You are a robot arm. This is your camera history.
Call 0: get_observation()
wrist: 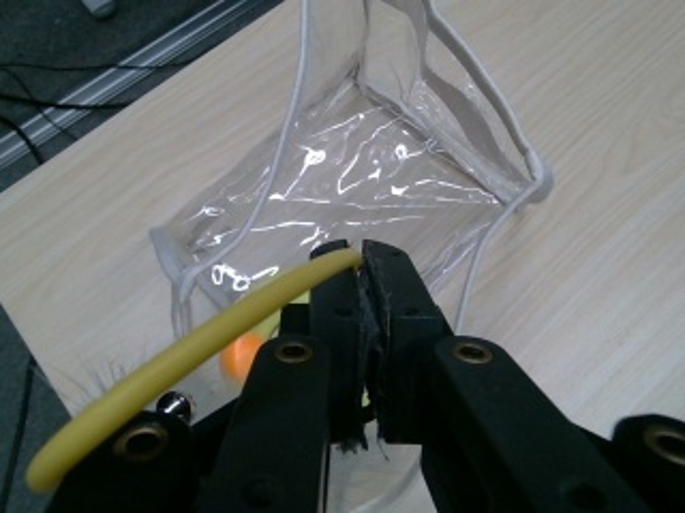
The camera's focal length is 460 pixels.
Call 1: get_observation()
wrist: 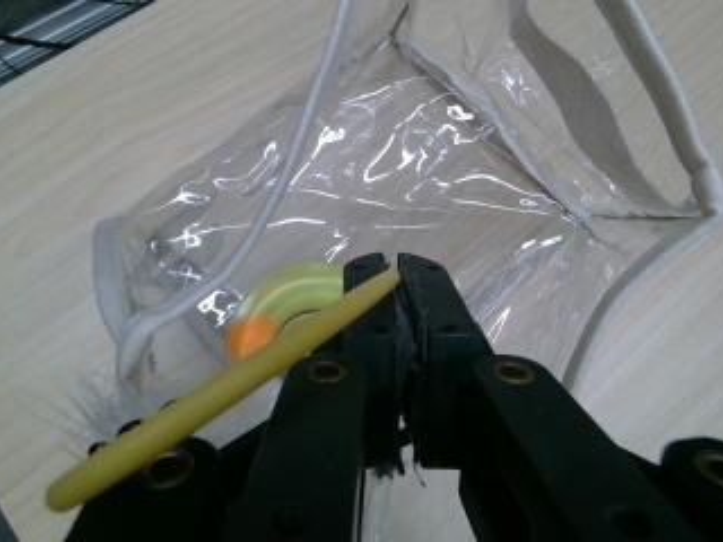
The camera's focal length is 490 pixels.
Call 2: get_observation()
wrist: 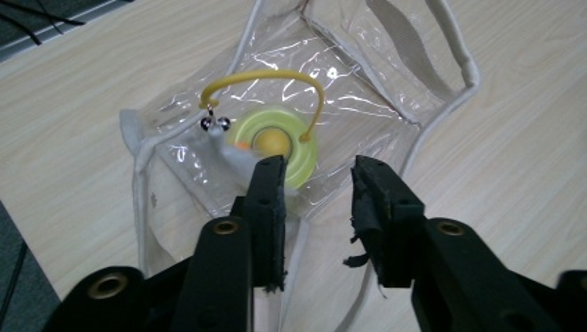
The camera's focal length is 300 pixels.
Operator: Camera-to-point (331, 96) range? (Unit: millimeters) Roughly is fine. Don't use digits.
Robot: Three hundred fifty-six millimetres
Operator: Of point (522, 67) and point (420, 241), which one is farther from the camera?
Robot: Point (522, 67)
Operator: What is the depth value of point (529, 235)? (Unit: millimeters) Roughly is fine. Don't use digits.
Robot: Three hundred forty-four millimetres
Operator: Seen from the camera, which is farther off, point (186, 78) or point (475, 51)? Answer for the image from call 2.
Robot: Point (475, 51)
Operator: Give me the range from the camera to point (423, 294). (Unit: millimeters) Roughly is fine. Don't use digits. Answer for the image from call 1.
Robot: Ninety-six millimetres
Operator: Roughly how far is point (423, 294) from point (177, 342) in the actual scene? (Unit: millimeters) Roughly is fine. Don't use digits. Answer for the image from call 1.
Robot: Two hundred forty-three millimetres
